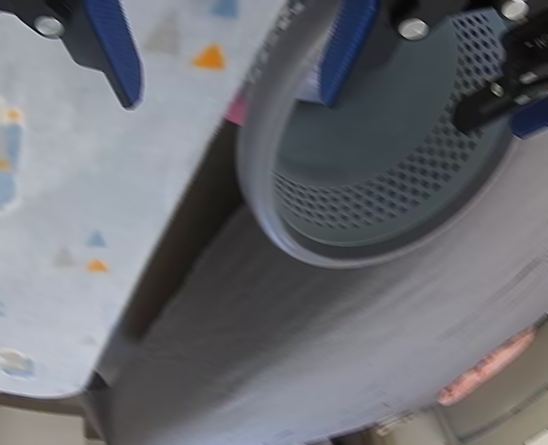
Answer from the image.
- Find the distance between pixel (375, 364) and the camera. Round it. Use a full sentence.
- By my estimate, pixel (375, 364) is 58 centimeters from the camera.
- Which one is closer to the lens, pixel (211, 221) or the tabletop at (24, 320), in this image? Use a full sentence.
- Of pixel (211, 221) and the tabletop at (24, 320), the camera is closer to the tabletop at (24, 320).
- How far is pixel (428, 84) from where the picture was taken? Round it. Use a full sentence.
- The camera's distance to pixel (428, 84) comes out to 36 centimeters.
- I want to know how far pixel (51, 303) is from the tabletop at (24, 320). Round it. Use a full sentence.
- Measured in 3D, the distance from pixel (51, 303) to the tabletop at (24, 320) is 4 centimeters.
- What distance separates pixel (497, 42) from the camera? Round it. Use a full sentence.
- By my estimate, pixel (497, 42) is 23 centimeters from the camera.
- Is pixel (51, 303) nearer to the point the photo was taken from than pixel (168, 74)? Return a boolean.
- False
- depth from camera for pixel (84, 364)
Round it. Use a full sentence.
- From the viewpoint of this photo, pixel (84, 364) is 36 centimeters away.
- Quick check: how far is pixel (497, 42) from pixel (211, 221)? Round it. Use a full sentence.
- From pixel (497, 42) to pixel (211, 221) it is 76 centimeters.
